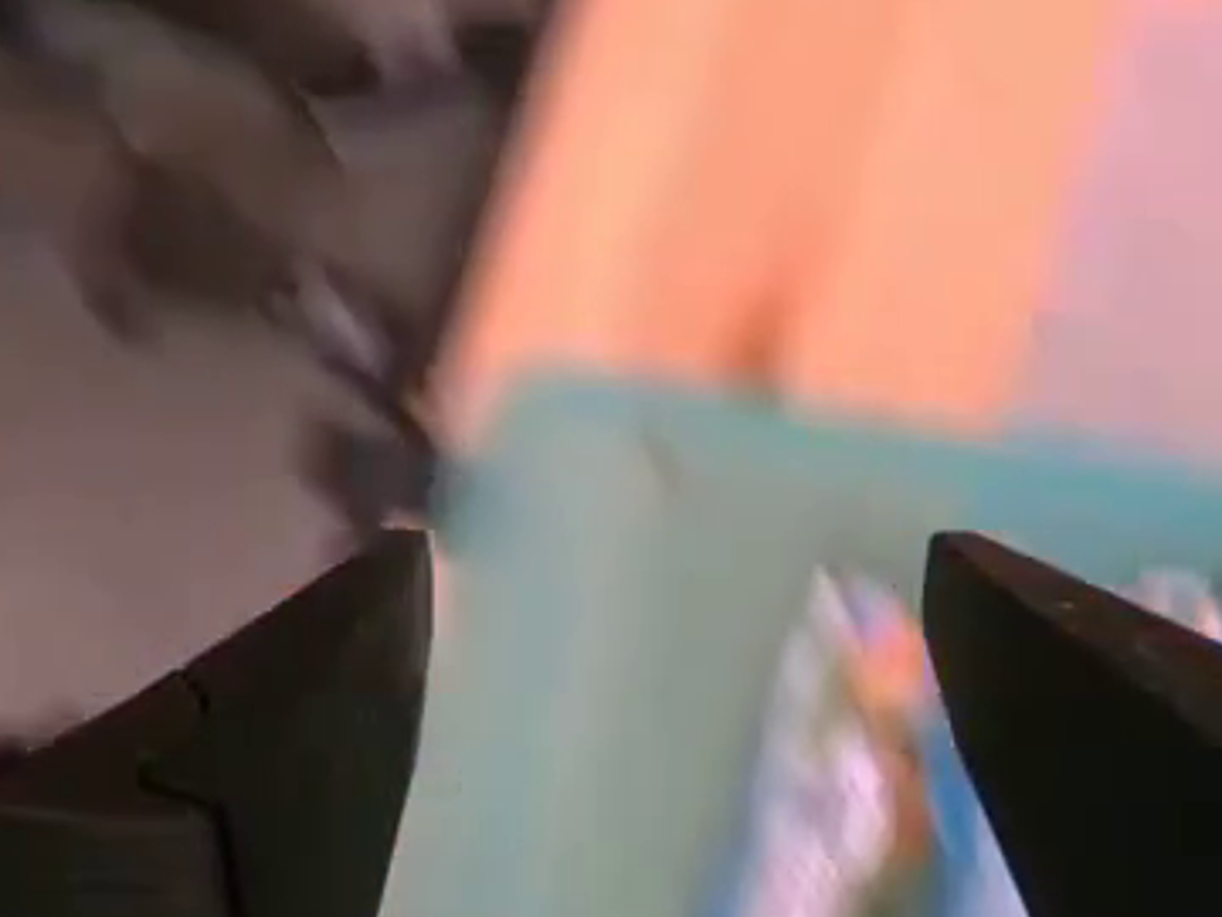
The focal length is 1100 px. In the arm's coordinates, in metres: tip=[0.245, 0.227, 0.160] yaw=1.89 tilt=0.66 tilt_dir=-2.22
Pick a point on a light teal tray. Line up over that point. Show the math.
Light teal tray: at (656, 504)
Spot straight below the gripper: (902, 578)
Gap right in the picture: about -0.061 m
Gap up in the picture: about 0.019 m
Picture right, in the arm's axes = (cos(yaw), sin(yaw)) = (cos(1.89), sin(1.89)) = (-0.314, 0.949)
Picture up, in the arm's axes = (-sin(yaw), cos(yaw)) = (-0.949, -0.314)
Move = gap right * picture right + gap up * picture up = -0.061 * (-0.314, 0.949) + 0.019 * (-0.949, -0.314) = (0.001, -0.064) m
Target = tip + move = (0.245, 0.227) + (0.001, -0.064) = (0.246, 0.163) m
Length of the move = sqrt(0.001^2 + (-0.064)^2) = 0.064 m
Lined up before moving (within 0.02 m)? 0.064 >= 0.02, so no
